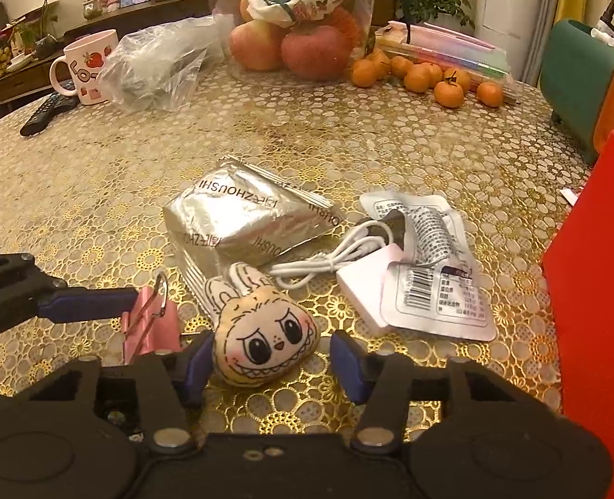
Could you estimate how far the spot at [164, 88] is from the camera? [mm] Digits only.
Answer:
346
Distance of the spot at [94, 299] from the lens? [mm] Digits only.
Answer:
150
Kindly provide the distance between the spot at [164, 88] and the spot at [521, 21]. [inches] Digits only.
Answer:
58.5
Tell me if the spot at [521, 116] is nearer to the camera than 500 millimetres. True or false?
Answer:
true
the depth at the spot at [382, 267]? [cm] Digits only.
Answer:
18.7
